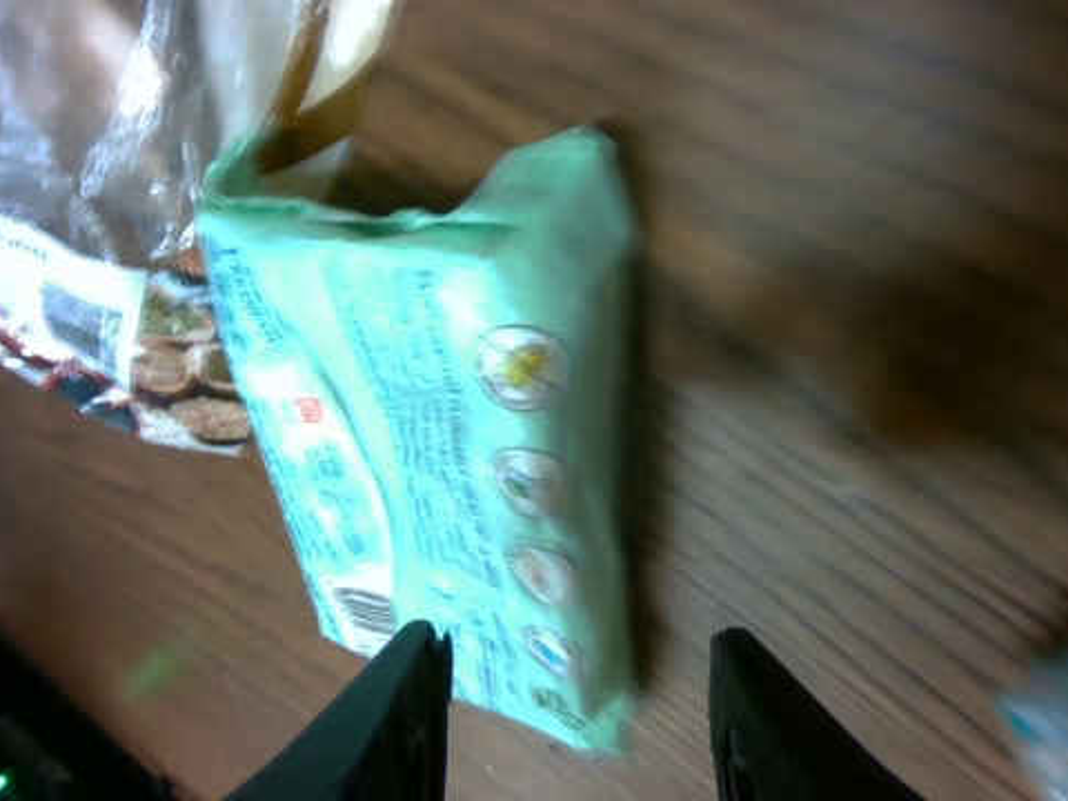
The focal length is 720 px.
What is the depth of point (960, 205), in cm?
8.9
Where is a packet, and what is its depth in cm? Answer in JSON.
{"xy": [421, 325], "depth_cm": 9.6}
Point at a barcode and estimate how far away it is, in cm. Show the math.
Pixel: (85, 323)
Opposite edges: (42, 311), (116, 341)
Size in the image = √((116 − 42)² + (341 − 311)²) = 80 px
True size ≈ 1.6 cm
Depth = focal length × true size ÷ size in the image = 720 × 1.6 ÷ 80 = 14.4 cm
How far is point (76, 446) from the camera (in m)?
0.231
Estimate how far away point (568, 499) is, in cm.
10.7
